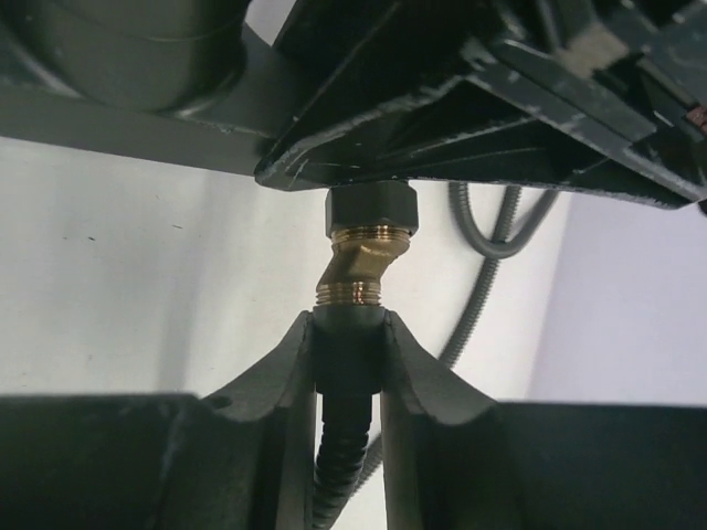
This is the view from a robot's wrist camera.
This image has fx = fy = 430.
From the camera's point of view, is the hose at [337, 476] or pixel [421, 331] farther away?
pixel [421, 331]
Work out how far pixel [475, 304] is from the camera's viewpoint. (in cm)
41.1 centimeters
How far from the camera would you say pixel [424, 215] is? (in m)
0.330 meters
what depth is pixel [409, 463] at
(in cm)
7.2 centimeters
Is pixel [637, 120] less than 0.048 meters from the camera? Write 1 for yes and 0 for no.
0
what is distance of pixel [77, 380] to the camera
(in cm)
17.6 centimeters
